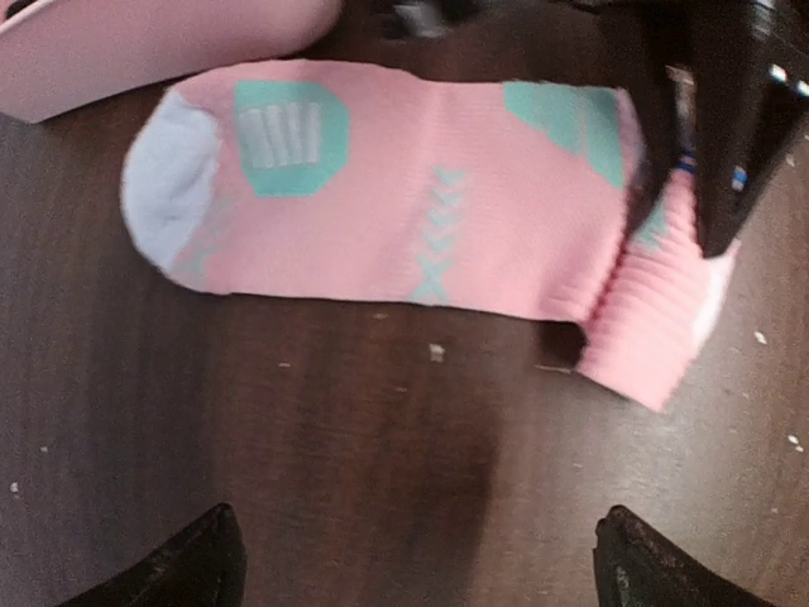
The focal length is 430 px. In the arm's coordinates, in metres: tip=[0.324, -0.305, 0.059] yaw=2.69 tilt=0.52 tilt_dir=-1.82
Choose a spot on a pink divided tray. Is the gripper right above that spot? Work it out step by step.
Pink divided tray: pixel (89, 37)
Where the gripper would land: (436, 477)
Gap right in the image ~ -0.133 m
Gap up in the image ~ 0.167 m
Image right, in the arm's axes = (cos(yaw), sin(yaw)) = (cos(2.69), sin(2.69)) = (-0.900, 0.436)
Image up, in the arm's axes = (-sin(yaw), cos(yaw)) = (-0.436, -0.900)
Move = gap right * image right + gap up * image up = -0.133 * (-0.900, 0.436) + 0.167 * (-0.436, -0.900) = (0.047, -0.208) m
New position = tip + move = (0.324, -0.305) + (0.047, -0.208) = (0.371, -0.513) m
Length of the move = sqrt(0.047**2 + (-0.208)**2) = 0.213 m
Lined up (within 0.02 m)? 0.213 >= 0.02, so no
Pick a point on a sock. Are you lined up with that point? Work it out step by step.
Sock: pixel (333, 180)
Where the gripper would land: (436, 477)
Gap right in the image ~ -0.038 m
Gap up in the image ~ 0.107 m
Image right, in the arm's axes = (cos(yaw), sin(yaw)) = (cos(2.69), sin(2.69)) = (-0.900, 0.436)
Image up, in the arm's axes = (-sin(yaw), cos(yaw)) = (-0.436, -0.900)
Move = gap right * image right + gap up * image up = -0.038 * (-0.900, 0.436) + 0.107 * (-0.436, -0.900) = (-0.012, -0.113) m
New position = tip + move = (0.324, -0.305) + (-0.012, -0.113) = (0.312, -0.418) m
Length of the move = sqrt((-0.012)**2 + (-0.113)**2) = 0.114 m
Lined up (within 0.02 m)? 0.114 >= 0.02, so no
